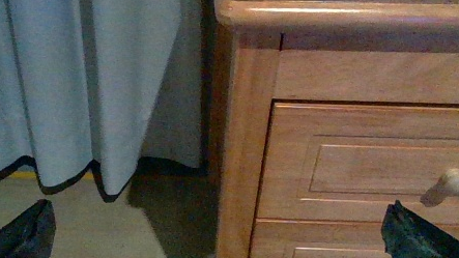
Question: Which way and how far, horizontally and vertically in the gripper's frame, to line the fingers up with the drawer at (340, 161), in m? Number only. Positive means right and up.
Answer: +0.145, -0.153

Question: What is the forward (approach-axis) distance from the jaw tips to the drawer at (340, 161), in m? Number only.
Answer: 0.251

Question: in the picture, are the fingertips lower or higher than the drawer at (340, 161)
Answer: lower

